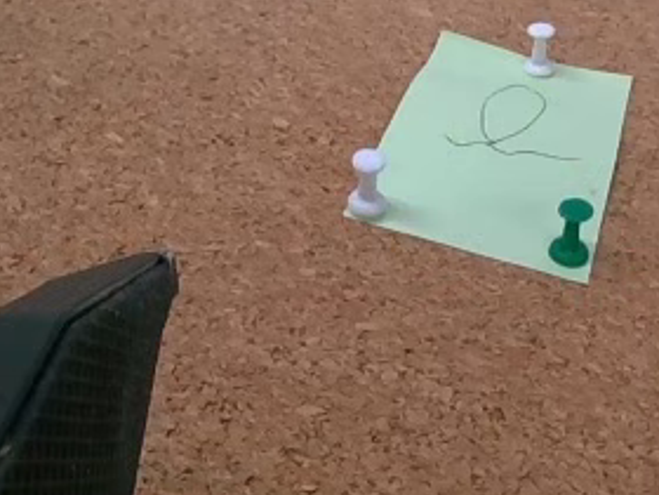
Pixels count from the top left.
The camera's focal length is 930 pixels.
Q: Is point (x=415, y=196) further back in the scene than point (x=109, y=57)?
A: No
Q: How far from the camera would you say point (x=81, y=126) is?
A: Close to 0.20 meters.
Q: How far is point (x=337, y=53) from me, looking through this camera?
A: Close to 0.23 meters.
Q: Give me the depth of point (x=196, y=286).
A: Maybe 0.17 meters.
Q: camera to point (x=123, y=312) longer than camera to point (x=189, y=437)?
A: No
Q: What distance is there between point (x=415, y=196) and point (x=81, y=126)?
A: My estimate is 0.07 meters.
